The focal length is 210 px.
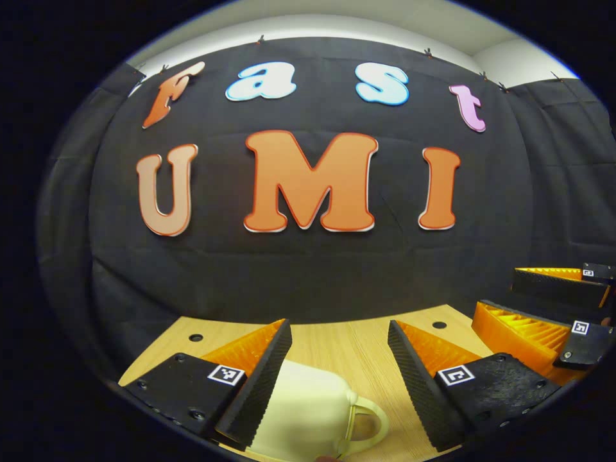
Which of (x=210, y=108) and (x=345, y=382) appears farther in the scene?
(x=210, y=108)

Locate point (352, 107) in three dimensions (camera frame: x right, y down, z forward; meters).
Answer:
(0.117, -0.426, 0.507)

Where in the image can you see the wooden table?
(341, 350)

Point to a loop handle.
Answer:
[368,424]

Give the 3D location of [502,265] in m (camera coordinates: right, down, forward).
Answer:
(0.905, 0.187, 0.628)

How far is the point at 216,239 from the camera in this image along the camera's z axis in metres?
0.60

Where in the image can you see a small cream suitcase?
(303,410)

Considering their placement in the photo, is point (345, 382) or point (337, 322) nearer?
point (345, 382)

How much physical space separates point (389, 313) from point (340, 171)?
1.970ft

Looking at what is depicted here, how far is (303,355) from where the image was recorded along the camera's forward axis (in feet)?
1.66

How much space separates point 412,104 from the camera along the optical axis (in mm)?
490

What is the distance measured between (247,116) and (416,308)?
0.97 meters

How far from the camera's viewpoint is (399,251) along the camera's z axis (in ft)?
1.99

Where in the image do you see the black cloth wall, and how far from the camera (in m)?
(329, 269), 0.629 m

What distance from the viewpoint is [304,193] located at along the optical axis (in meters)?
0.56

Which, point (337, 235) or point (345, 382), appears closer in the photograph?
point (345, 382)

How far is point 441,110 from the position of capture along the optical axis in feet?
1.60

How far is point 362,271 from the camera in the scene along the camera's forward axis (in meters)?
0.63

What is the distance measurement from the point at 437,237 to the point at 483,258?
30.7 cm

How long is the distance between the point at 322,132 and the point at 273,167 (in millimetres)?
179

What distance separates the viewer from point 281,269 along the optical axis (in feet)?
2.06
